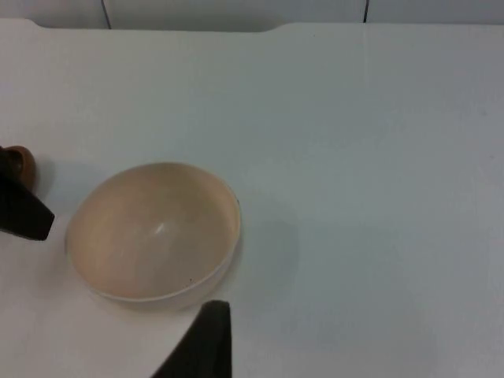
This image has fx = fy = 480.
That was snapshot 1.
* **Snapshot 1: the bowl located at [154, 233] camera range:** 0.473 metres
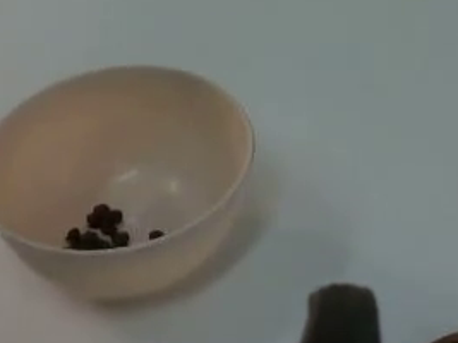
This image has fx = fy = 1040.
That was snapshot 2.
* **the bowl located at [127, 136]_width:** 0.141 metres
